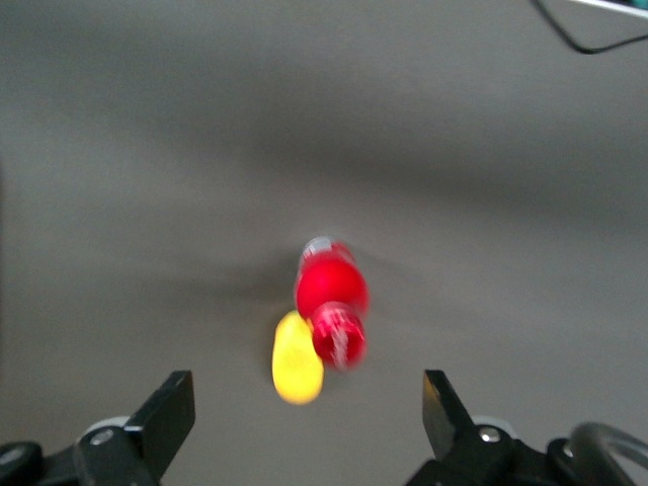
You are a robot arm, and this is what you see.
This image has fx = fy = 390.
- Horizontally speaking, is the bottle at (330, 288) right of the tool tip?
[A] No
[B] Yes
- [B] Yes
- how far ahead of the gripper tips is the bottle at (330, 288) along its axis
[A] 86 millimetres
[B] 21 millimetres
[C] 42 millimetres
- [A] 86 millimetres
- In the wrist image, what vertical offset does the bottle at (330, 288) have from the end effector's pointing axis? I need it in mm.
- up 15 millimetres
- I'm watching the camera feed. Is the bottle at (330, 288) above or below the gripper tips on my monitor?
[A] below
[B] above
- [B] above
